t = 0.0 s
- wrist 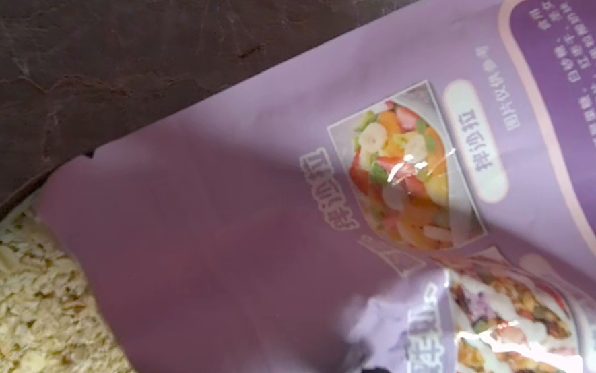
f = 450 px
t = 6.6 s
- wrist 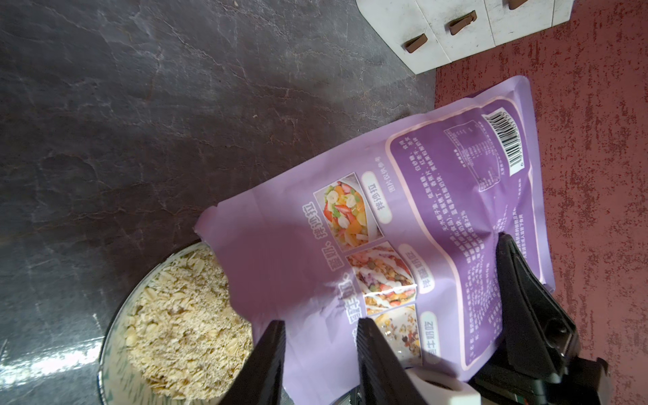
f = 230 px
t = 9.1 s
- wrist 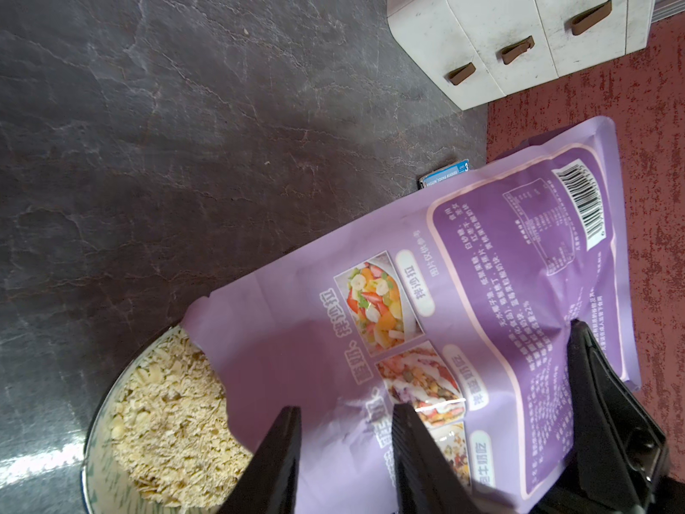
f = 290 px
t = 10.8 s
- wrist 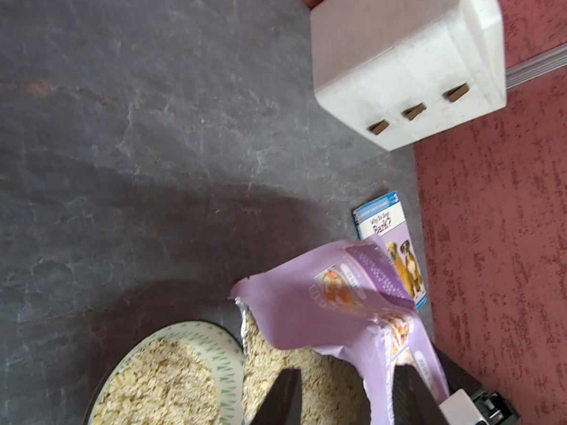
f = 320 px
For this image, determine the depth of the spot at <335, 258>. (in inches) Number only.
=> 10.1
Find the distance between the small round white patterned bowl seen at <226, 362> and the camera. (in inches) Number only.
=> 11.4
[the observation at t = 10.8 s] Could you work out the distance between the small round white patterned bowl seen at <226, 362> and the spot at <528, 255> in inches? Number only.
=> 26.2
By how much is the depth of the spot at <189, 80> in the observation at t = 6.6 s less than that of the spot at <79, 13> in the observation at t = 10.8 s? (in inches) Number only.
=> 5.0
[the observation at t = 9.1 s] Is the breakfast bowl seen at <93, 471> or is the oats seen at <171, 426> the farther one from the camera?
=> oats
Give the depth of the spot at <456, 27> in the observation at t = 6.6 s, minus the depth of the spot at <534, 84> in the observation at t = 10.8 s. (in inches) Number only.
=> -11.3
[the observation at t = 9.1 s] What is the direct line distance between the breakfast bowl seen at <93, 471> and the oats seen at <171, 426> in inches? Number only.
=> 1.4
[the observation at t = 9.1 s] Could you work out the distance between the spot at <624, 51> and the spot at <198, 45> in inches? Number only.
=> 21.5
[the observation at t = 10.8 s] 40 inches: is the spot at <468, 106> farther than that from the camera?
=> no
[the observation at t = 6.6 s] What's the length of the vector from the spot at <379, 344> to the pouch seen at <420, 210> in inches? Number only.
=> 3.1
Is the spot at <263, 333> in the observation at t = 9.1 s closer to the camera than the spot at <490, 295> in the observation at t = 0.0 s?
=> no
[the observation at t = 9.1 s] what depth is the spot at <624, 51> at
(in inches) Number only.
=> 15.5
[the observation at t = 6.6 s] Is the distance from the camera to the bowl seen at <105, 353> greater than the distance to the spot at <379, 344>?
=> yes
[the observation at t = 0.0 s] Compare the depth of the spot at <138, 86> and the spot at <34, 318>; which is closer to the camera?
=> spot at <34, 318>
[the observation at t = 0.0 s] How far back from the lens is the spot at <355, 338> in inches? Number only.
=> 3.9
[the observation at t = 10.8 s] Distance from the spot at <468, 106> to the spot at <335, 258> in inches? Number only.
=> 17.8
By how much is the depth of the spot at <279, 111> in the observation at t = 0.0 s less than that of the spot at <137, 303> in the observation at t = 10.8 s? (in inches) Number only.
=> 7.3
